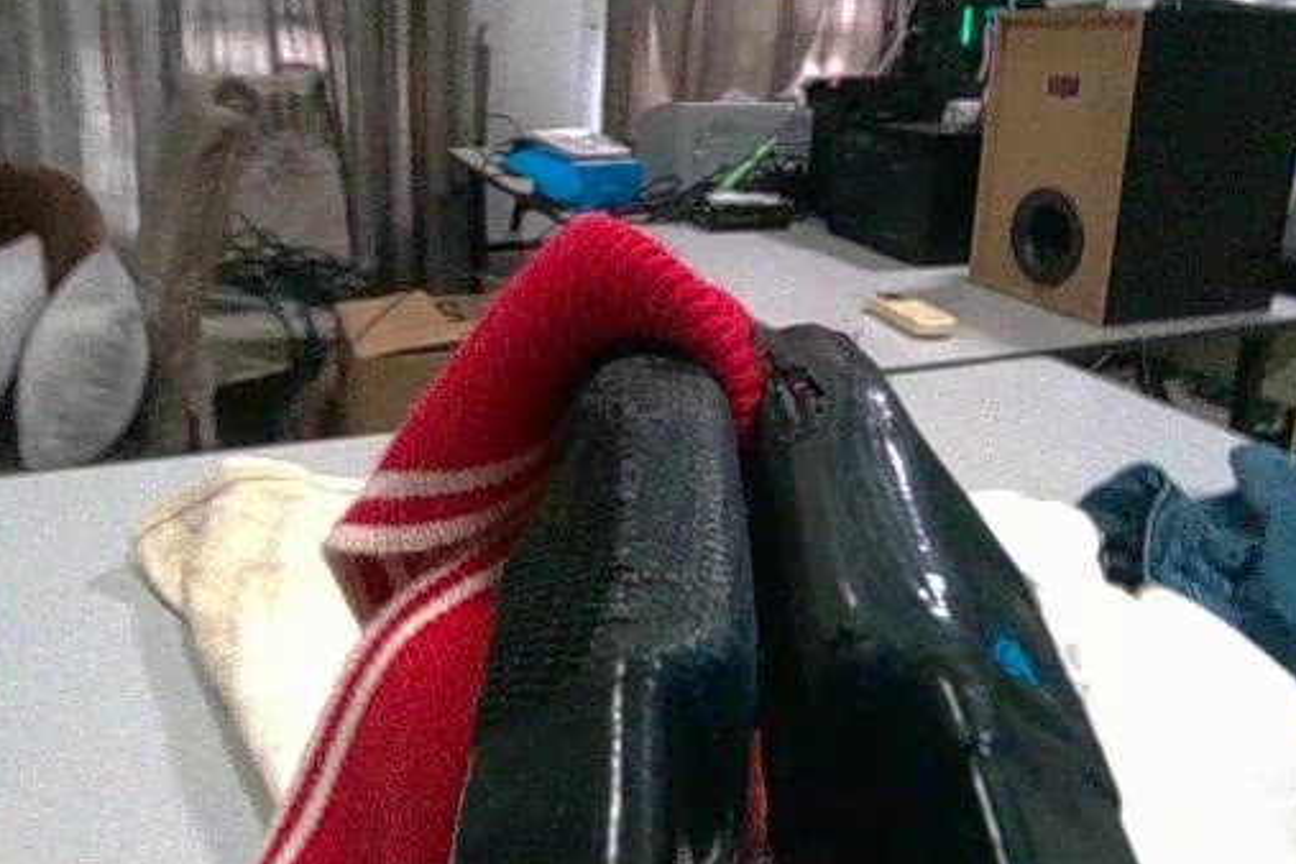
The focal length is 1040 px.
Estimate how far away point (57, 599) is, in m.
0.570
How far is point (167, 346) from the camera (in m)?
1.369
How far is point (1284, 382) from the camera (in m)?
1.228
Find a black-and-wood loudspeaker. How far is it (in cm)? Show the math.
Position in the image: (1118, 162)
Opposite edges: (1120, 324), (1161, 10)
Size in pixels = sqrt((1161 - 1120)^2 + (324 - 10)^2) = 317 px
Actual size: about 32.5 cm
Depth = focal length * actual size / size in pixels = 1040 * 32.5 / 317 = 106.6 cm
